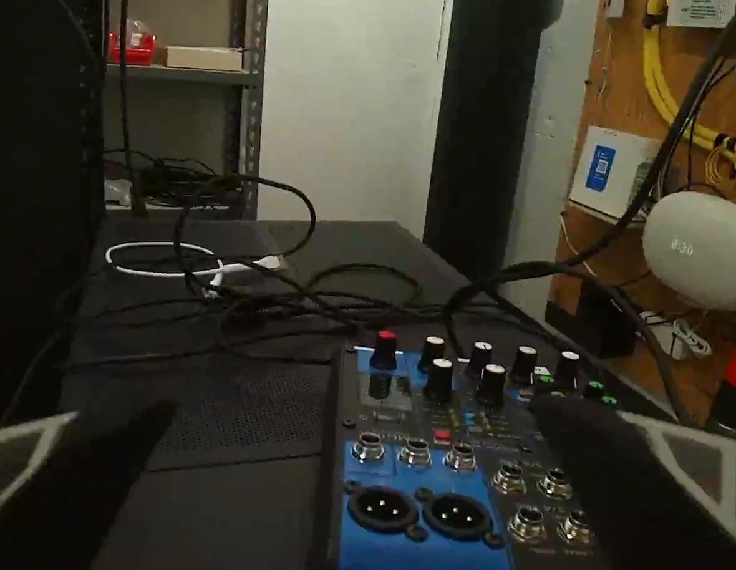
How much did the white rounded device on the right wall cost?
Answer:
I can't tell its price from a photo.
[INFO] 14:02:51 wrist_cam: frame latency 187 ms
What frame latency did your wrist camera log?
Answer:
The log gives a frame latency of 187 ms.
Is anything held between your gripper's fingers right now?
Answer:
No, my fingers are wide apart and I don't see anything gripped between them.
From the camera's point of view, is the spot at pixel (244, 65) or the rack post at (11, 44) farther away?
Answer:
the spot at pixel (244, 65)
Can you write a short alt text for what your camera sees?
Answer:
A blue and black audio mixer and loose cables on a dark surface in a dim equipment room, seen between two gripper fingers.
